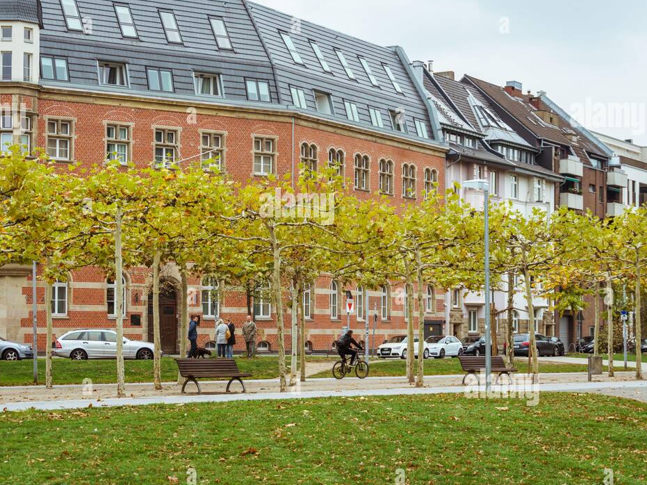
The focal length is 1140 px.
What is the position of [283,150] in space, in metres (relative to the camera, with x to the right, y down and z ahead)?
(-2.03, -4.72, 58.39)

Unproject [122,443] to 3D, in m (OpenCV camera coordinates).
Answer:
(-3.00, 3.01, 16.99)

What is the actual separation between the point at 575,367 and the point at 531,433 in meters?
29.5

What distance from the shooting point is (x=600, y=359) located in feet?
132

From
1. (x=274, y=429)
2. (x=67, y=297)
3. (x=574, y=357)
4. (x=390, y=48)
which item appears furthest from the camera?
(x=390, y=48)

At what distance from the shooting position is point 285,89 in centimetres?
5904

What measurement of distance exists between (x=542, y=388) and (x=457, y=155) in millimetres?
40311

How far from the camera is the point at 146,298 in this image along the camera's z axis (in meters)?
52.7

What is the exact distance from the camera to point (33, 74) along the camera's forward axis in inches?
2041

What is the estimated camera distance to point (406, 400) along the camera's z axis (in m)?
25.1

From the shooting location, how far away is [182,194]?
28858 mm

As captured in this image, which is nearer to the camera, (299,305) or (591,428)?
(591,428)

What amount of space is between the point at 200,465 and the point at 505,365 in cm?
2061

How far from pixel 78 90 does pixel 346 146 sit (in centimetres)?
1617

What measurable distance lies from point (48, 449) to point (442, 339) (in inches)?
1859

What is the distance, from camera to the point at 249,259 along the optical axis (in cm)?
3511

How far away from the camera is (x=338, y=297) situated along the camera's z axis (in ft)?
206

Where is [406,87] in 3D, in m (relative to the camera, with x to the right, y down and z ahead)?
(5.19, -9.76, 71.67)

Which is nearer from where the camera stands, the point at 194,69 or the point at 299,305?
the point at 299,305

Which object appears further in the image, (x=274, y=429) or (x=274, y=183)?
(x=274, y=183)

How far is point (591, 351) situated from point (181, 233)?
44348 millimetres

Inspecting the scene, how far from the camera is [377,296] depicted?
65225 mm

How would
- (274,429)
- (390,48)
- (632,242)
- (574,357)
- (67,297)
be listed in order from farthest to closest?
(390,48)
(574,357)
(67,297)
(632,242)
(274,429)
